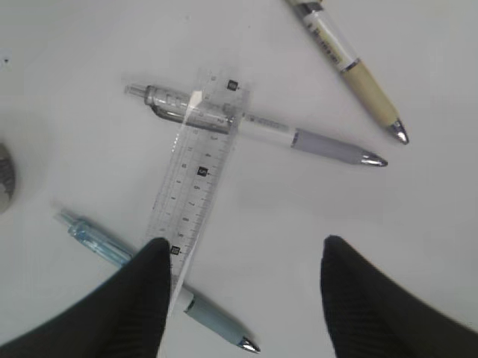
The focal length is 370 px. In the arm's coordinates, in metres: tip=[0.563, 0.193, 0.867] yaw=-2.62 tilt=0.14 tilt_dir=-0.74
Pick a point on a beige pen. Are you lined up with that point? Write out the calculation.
Beige pen: pixel (351, 67)
Where the gripper would land: (251, 183)
Offset right in the image ~ 0.051 m
Offset up in the image ~ 0.064 m
Image right, in the arm's axes = (cos(yaw), sin(yaw)) = (cos(-2.62), sin(-2.62)) = (-0.867, -0.498)
Image up, in the arm's axes = (-sin(yaw), cos(yaw)) = (0.498, -0.867)
Move = offset right * image right + offset up * image up = 0.051 * (-0.867, -0.498) + 0.064 * (0.498, -0.867) = (-0.012, -0.081) m
Target = tip + move = (0.563, 0.193) + (-0.012, -0.081) = (0.551, 0.112) m
Distance to move = sqrt((-0.012)**2 + (-0.081)**2) = 0.082 m
Lined up (within 0.02 m)? 0.082 >= 0.02, so no
